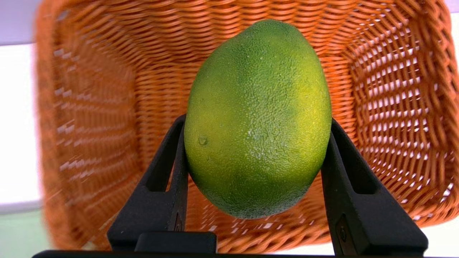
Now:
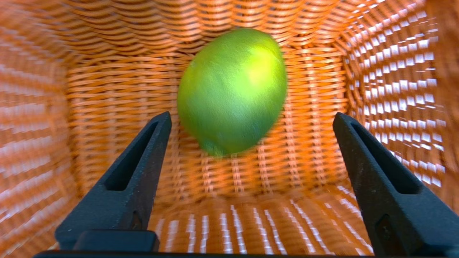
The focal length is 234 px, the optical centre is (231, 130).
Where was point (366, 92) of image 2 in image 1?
[369, 91]
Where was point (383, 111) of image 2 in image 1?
[383, 105]
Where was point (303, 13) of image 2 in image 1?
[317, 30]
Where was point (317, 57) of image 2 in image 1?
[328, 64]
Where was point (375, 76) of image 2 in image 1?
[376, 78]
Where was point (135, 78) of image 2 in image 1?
[186, 80]
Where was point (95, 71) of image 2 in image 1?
[156, 74]
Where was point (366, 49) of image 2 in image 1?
[368, 57]
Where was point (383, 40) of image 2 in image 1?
[380, 50]
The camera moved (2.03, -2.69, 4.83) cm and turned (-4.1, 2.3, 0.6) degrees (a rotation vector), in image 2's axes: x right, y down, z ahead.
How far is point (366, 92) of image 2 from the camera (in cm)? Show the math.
Same point in image 1: (369, 91)
Lens distortion: small
With the camera's turn undone = (369, 91) rotated by (4.1, -2.3, -0.6) degrees = (358, 73)
Shift in y = 73 − 92 = -19 px
Pixels from centre = 73 − 130 = -57 px
Depth = (focal length × move down − pixels from centre × move ahead) ÷ shift = (234 × (-2.69) − (-57) × 4.83) ÷ (-19) = (-629.46 − (-275.31)) ÷ (-19) = -354.15 ÷ (-19) = 18.6 cm
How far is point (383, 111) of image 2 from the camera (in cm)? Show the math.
Same point in image 1: (383, 105)
Lens distortion: small
With the camera's turn undone = (383, 105) rotated by (4.1, -2.3, -0.6) degrees = (371, 87)
Shift in y = 87 − 111 = -24 px
Pixels from centre = 87 − 130 = -43 px
Depth = (focal length × move down − pixels from centre × move ahead) ÷ shift = (234 × (-2.69) − (-43) × 4.83) ÷ (-24) = (-629.46 − (-207.69)) ÷ (-24) = -421.77 ÷ (-24) = 17.6 cm
